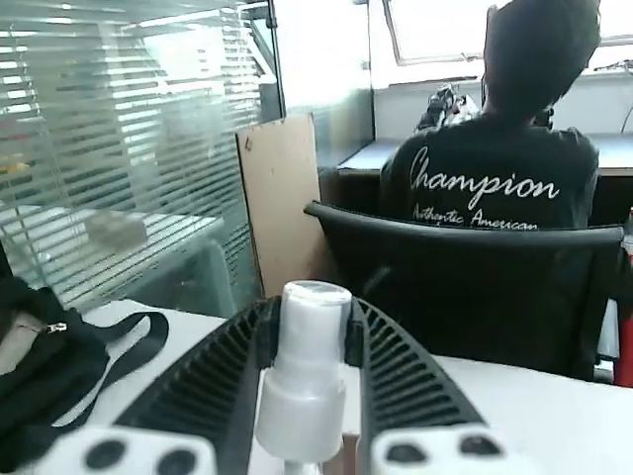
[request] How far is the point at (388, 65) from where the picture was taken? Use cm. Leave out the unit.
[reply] 212.5
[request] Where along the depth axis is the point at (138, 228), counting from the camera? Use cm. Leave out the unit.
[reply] 102.9
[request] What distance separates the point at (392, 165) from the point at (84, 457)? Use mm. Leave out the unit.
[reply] 940
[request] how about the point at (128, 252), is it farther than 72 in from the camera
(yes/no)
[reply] no
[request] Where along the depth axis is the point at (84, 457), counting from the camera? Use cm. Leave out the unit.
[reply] 7.0
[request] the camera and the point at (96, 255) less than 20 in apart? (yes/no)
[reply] no
